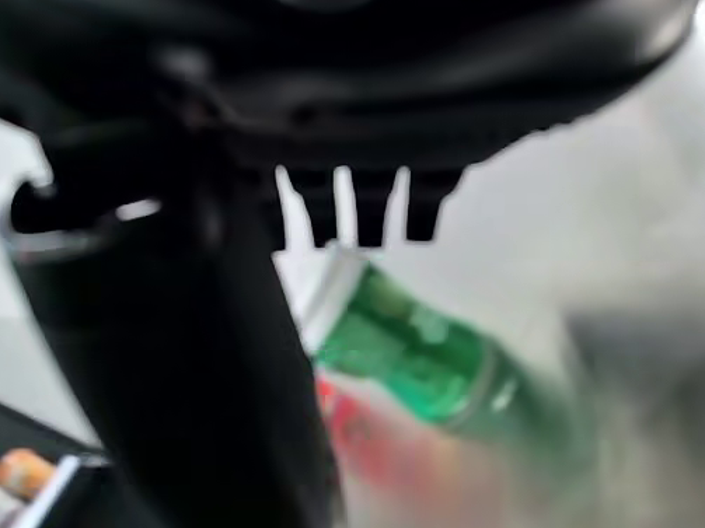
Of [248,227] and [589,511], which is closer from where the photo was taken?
[248,227]

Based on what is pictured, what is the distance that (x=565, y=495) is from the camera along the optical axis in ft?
0.484

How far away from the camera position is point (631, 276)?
0.552 ft

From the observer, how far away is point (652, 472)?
12.4cm

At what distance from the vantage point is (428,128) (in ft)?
0.204

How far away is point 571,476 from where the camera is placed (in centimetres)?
15.0

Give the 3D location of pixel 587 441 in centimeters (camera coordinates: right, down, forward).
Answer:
(8.4, 6.3, 15.0)

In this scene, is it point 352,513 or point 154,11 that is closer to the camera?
point 154,11

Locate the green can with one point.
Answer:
(442,357)

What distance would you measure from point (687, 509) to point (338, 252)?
12.8 centimetres

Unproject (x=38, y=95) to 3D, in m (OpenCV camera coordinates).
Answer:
(-0.039, -0.021, 0.054)

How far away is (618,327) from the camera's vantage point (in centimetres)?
16.2

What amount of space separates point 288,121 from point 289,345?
1.46 inches

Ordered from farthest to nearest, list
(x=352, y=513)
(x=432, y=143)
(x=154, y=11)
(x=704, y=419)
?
1. (x=352, y=513)
2. (x=704, y=419)
3. (x=432, y=143)
4. (x=154, y=11)

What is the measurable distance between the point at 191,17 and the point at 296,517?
3.12 inches

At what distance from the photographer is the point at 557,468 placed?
0.157m

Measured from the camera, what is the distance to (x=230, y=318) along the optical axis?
62mm

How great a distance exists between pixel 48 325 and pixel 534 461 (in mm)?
173
